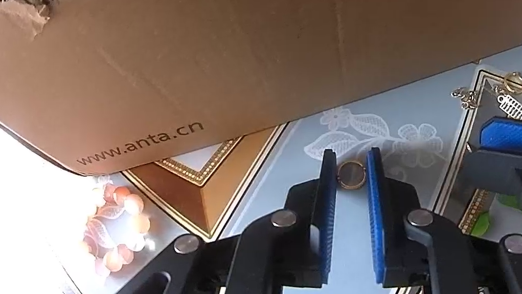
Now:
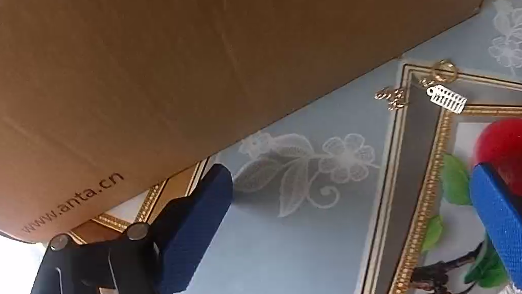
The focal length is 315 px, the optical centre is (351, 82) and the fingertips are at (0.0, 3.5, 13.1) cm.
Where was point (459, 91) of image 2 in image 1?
out of view
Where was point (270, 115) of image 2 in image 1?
[356, 93]
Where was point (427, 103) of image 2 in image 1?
[495, 109]
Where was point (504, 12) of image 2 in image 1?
out of view
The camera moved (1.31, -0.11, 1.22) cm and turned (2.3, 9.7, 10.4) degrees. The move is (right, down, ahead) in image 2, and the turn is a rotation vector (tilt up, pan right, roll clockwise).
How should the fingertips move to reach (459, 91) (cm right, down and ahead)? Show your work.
Match in image 1: out of view, so can't triangulate
Depth by eye ≈ 14.3 cm
Right of the camera ≈ 5.1 cm
Down from the camera ≈ 0.4 cm
From the fingertips = (right, down, depth) − fingertips = (5.1, 0.4, 14.3) − (0.0, 3.5, 13.1) = (5.1, -3.1, 1.2) cm
Is that point where the fingertips would close? no
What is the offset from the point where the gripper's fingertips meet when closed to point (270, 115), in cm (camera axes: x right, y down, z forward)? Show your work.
Match in image 1: (356, 93)
Lens distortion: small
With the camera's turn undone = (356, 93) rotated by (-2.3, -9.7, -10.4) degrees = (306, 110)
Shift in x = 306 − 270 = 36 px
Pixels from centre = 306 − 351 = -45 px
Depth = (focal length × move right − pixels from centre × move ahead) / shift = (315 × 1.31 − (-45) × 1.22) / 36 = (412.65 − (-54.9)) / 36 = 467.55 / 36 = 13.0 cm
Right of the camera = (x − centre x) × depth / focal length = (270 − 351) × 13.0 / 315 = -3.3 cm
Down from the camera = (y − centre y) × depth / focal length = (115 − 82) × 13.0 / 315 = 1.4 cm
From the fingertips = (right, down, depth) − fingertips = (-3.3, 1.4, 13.0) − (0.0, 3.5, 13.1) = (-3.3, -2.1, -0.1) cm
Is that point where the fingertips would close? no
